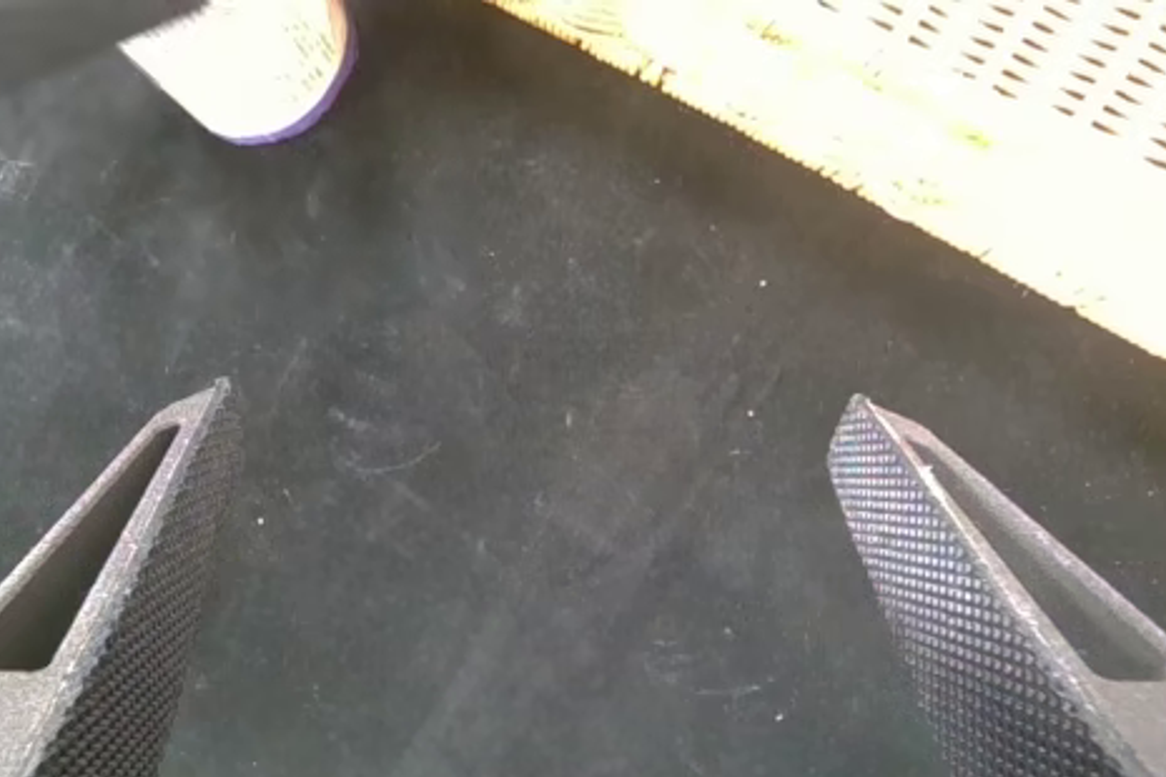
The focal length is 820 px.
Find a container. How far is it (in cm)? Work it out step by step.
Location: (269, 63)
Edges: (141, 72), (349, 72)
Size in the image = 349 - 141 = 208 px
Physical size ~ 6.6 cm
Distance = focal length * physical size / size in the image = 820 * 6.6 / 208 = 26.0 cm
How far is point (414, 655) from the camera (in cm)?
26.6
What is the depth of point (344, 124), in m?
0.277
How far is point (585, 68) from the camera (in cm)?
26.1
